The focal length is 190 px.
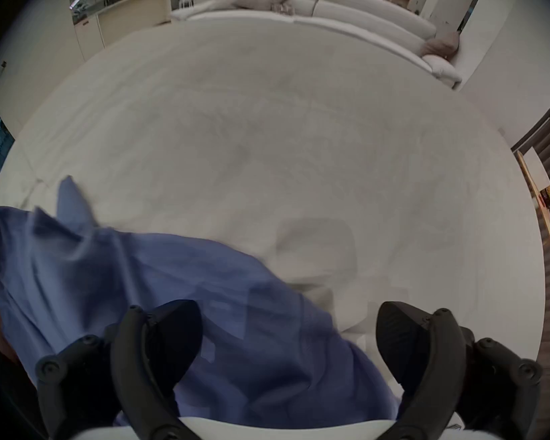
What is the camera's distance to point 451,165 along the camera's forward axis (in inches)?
6.91

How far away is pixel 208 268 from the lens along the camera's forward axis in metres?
0.121

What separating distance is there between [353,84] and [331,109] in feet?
0.327

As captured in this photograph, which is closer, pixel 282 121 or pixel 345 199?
pixel 345 199

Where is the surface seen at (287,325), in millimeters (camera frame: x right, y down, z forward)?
(7, 67, 109)

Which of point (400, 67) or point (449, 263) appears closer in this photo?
point (449, 263)

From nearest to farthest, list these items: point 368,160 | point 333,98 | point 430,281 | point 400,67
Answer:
point 430,281, point 368,160, point 333,98, point 400,67

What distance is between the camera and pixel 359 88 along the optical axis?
218mm

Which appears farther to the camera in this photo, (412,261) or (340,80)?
(340,80)

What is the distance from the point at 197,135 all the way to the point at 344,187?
5.62 inches

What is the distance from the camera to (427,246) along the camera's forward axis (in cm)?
13.1

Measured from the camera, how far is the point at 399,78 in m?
0.271

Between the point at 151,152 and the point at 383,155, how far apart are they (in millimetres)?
231

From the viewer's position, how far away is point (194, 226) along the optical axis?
12.9cm

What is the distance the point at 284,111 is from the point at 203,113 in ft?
0.286

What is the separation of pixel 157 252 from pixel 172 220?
0.087 feet

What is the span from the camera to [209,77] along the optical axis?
206 millimetres

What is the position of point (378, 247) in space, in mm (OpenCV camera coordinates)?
(78, 21, 129)

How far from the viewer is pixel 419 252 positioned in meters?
0.129

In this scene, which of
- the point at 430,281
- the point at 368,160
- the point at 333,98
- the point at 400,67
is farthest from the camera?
the point at 400,67

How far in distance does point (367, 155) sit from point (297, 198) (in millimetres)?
89

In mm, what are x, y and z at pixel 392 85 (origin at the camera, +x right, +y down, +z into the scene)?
(211, -249, 246)

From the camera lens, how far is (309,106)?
0.187m
